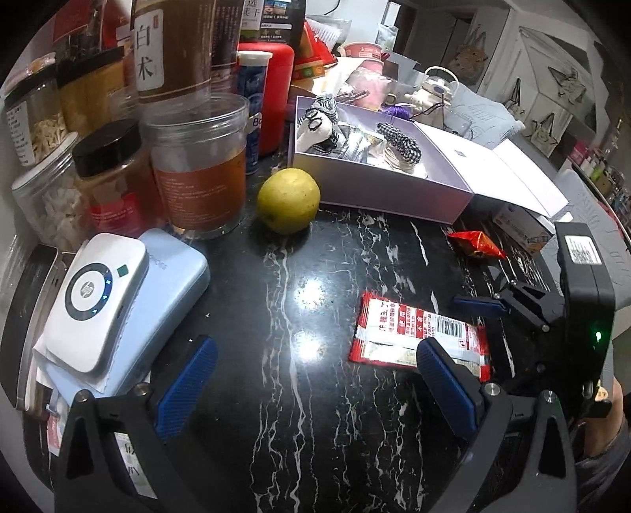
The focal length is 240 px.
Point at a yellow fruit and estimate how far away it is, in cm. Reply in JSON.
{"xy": [288, 199], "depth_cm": 18.6}
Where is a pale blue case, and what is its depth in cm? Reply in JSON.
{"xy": [172, 271], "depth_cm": 14.7}
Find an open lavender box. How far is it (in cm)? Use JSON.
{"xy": [379, 193], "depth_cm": 24.9}
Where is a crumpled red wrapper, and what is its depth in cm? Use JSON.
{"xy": [475, 242], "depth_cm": 23.4}
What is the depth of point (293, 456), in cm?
11.9
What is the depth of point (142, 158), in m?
0.13
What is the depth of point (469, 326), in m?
0.19
